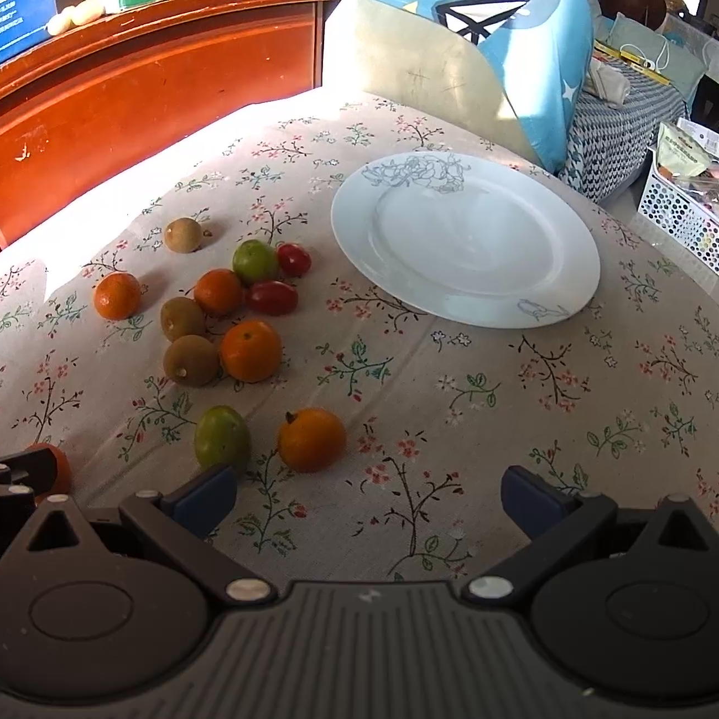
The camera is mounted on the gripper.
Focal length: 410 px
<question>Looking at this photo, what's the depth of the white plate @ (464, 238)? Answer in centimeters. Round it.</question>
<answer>28</answer>
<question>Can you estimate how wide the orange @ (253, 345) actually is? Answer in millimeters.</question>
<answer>32</answer>
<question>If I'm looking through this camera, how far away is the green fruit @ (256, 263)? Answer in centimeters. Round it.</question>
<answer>23</answer>
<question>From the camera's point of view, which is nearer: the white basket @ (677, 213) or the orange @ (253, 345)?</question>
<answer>orange</answer>
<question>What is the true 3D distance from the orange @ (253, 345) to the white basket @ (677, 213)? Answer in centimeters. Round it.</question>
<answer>124</answer>
